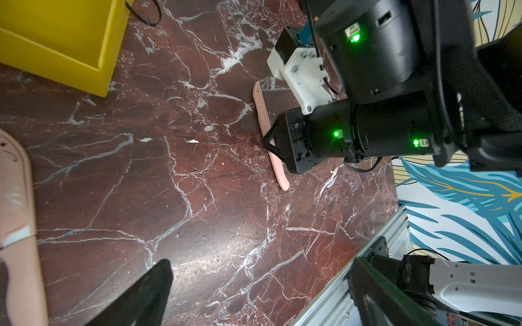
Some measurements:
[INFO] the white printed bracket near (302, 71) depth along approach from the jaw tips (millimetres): 165
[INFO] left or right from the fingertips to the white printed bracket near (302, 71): right
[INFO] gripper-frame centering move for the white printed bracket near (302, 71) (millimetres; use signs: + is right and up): (48, 81)
